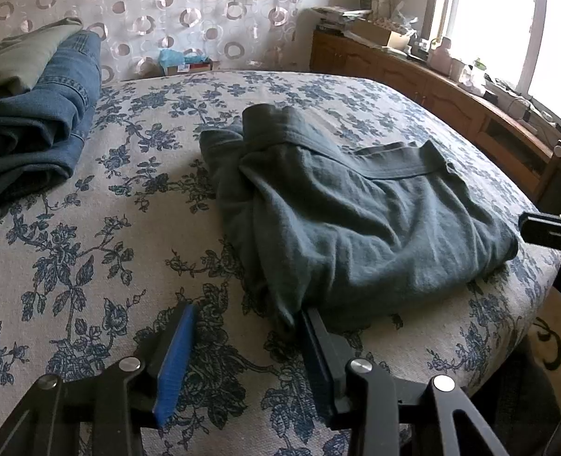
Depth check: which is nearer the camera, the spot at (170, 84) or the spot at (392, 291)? The spot at (392, 291)
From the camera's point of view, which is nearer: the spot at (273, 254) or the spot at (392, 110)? The spot at (273, 254)
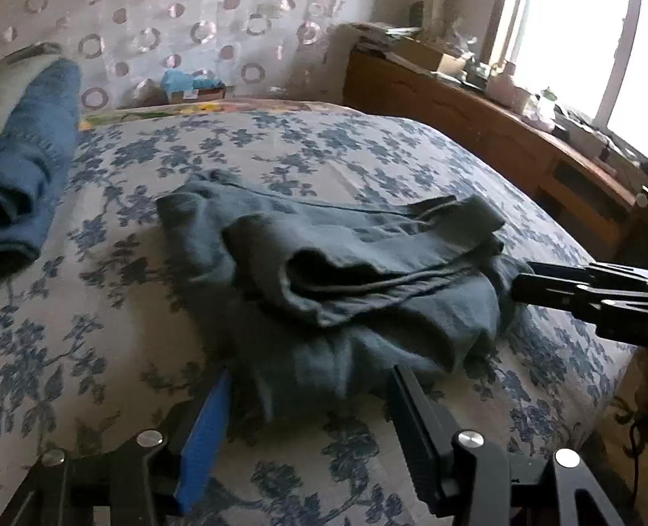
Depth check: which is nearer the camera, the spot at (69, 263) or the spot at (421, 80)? The spot at (69, 263)
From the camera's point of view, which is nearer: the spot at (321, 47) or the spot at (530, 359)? The spot at (530, 359)
